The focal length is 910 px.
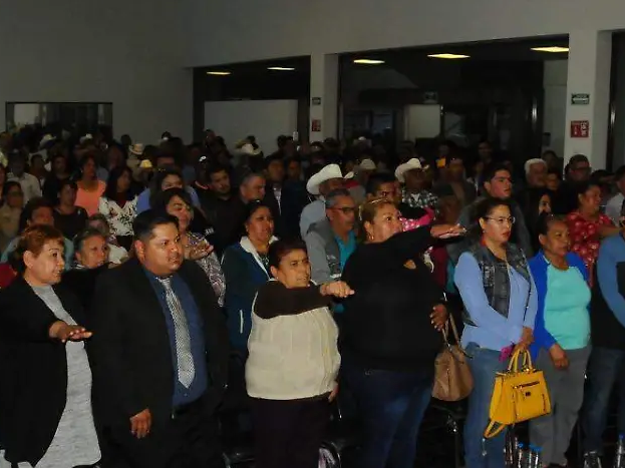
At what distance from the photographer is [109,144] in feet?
49.0

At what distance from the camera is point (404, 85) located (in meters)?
13.6

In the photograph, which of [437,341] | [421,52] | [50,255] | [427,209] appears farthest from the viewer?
[421,52]

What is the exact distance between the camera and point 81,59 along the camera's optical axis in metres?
18.2

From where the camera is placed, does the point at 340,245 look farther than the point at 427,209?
No

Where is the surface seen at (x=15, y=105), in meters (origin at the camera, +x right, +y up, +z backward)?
(-5.80, 2.51, -17.60)

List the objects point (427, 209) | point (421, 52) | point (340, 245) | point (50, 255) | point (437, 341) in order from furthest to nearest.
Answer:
point (421, 52)
point (427, 209)
point (340, 245)
point (437, 341)
point (50, 255)

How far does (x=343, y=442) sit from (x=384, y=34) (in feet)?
31.2

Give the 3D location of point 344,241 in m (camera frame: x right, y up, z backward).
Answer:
(0.20, -0.04, -5.69)

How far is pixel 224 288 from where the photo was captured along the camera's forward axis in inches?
211

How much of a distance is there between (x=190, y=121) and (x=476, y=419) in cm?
1518

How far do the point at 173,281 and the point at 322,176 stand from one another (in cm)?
327

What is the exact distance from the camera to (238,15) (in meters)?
17.0

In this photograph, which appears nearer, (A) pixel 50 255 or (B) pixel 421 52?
(A) pixel 50 255

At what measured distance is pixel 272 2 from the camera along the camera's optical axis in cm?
1590

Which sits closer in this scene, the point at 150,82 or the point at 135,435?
the point at 135,435

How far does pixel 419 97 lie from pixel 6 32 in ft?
28.6

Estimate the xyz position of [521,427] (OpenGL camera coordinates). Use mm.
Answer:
(1448, -1346, -6365)

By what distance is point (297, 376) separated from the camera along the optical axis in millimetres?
4252

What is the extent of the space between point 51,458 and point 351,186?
4.46 meters

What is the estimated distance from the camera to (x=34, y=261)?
3881mm

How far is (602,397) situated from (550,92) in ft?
21.3

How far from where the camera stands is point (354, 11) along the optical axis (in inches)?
547
